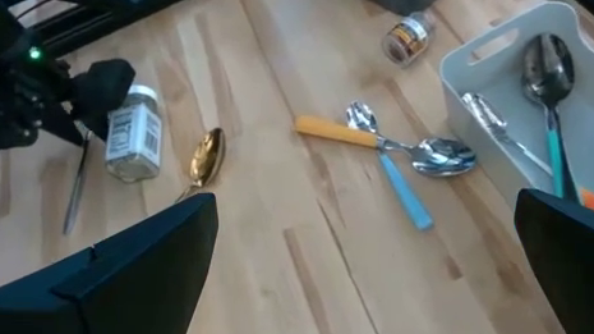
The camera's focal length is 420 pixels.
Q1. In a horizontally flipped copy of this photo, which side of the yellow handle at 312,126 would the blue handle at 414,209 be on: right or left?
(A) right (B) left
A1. (B)

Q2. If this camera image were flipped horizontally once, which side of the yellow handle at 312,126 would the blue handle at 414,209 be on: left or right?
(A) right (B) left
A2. (B)

